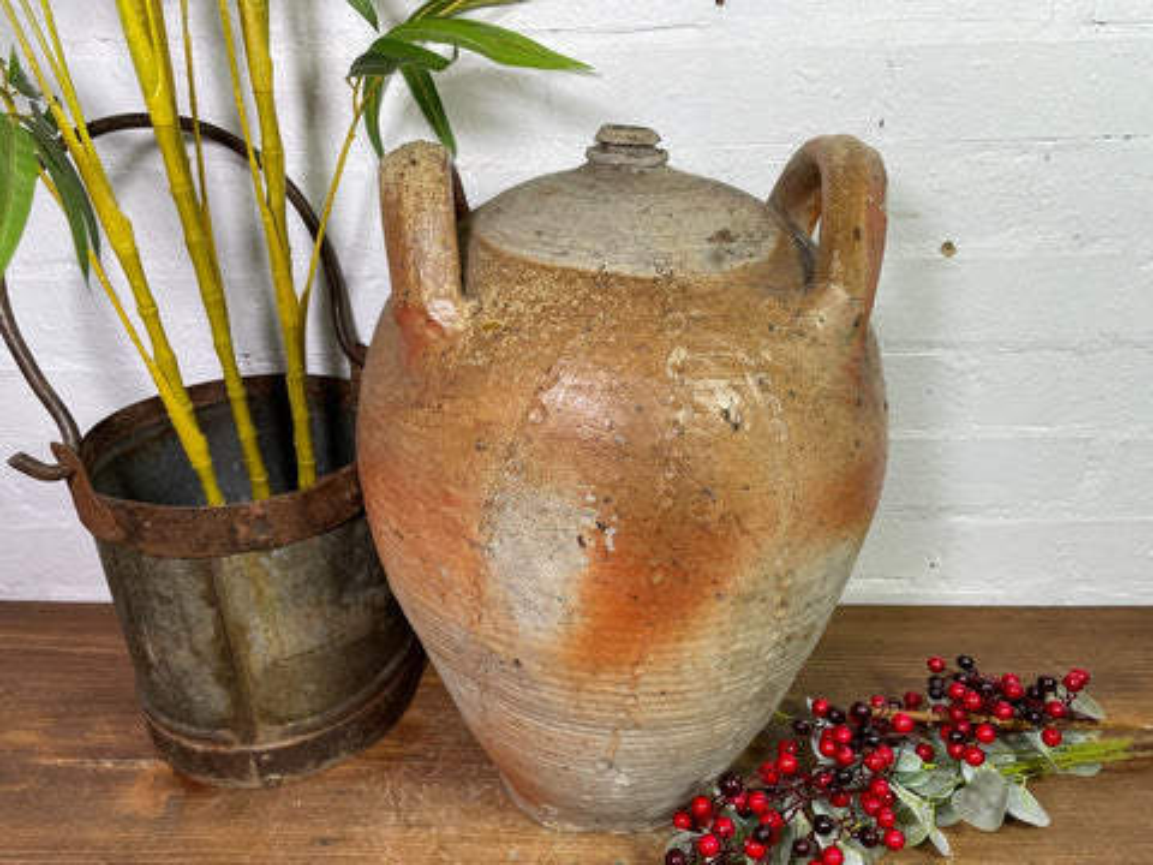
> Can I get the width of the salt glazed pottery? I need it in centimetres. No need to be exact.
30
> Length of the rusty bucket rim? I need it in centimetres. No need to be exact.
18
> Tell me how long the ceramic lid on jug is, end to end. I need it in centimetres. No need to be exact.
18
